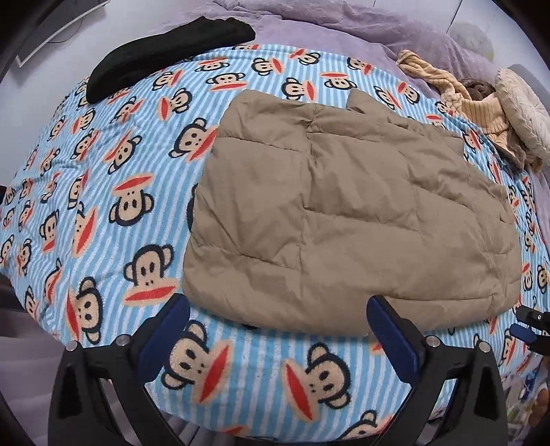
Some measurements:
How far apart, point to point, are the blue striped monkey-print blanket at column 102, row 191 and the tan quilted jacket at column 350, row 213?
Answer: ~34.4 centimeters.
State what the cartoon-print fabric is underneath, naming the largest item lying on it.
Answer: The cartoon-print fabric is under a puffy tan garment.
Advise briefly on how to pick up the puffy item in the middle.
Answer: Pinch a fold gently and lift slowly.
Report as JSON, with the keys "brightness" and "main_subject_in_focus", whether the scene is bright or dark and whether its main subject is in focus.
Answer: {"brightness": "bright", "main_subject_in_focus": true}
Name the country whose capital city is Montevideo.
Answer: Montevideo is the capital of Uruguay.
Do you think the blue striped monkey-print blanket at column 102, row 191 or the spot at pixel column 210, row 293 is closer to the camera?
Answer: The spot at pixel column 210, row 293.
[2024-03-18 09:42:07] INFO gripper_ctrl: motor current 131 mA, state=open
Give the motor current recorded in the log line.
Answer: The recorded motor current is 131 mA.
